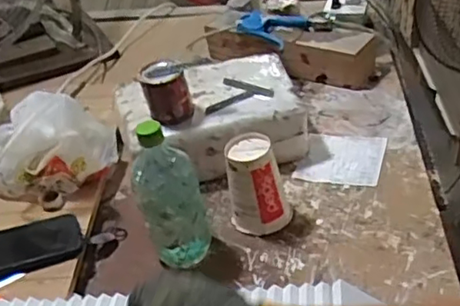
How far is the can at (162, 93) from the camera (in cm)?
88.3
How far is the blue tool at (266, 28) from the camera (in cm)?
112.7
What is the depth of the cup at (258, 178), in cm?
83.6
